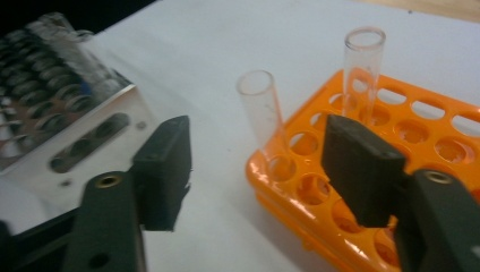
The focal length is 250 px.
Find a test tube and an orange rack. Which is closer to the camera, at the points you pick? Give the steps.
Test tube: pixel (255, 84), depth: about 10.1 cm
Orange rack: pixel (426, 121), depth: about 14.7 cm
Comparison: 10.1 < 14.7
Answer: test tube
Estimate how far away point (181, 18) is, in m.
0.402
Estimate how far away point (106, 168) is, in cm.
20.4
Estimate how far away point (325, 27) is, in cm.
31.2
